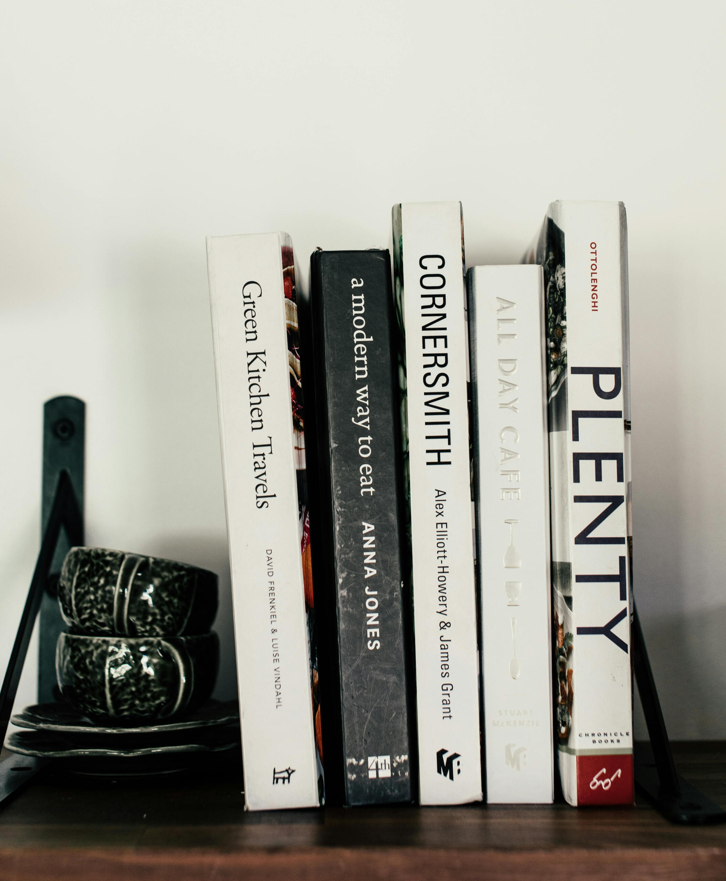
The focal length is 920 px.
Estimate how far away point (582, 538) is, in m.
0.417
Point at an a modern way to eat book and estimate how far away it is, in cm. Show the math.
Pixel: (360, 528)
Edge pixels: (347, 255), (369, 801)
Size in the image = sqrt((369 - 347)^2 + (801 - 255)^2) = 546 px
Physical size: about 24.9 cm
Depth = focal length * physical size / size in the image = 920 * 24.9 / 546 = 42.0 cm
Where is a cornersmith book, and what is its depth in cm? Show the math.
Pixel: (437, 497)
Edge pixels: (428, 206), (450, 801)
Size in the image = sqrt((450 - 428)^2 + (801 - 206)^2) = 595 px
Physical size: about 27.1 cm
Depth = focal length * physical size / size in the image = 920 * 27.1 / 595 = 41.9 cm
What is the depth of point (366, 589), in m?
0.418
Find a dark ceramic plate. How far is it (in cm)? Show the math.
Pixel: (77, 751)
Edge pixels: (7, 745), (239, 747)
Size in the image = sqrt((239 - 7)^2 + (747 - 745)^2) = 232 px
Physical size: about 11.1 cm
Depth = focal length * physical size / size in the image = 920 * 11.1 / 232 = 44.0 cm
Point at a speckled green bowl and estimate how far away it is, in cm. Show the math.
Pixel: (137, 674)
Edge pixels: (57, 676), (216, 674)
Size in the image = sqrt((216 - 57)^2 + (676 - 674)^2) = 159 px
Physical size: about 7.7 cm
Depth = focal length * physical size / size in the image = 920 * 7.7 / 159 = 44.6 cm
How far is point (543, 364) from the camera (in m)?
0.424
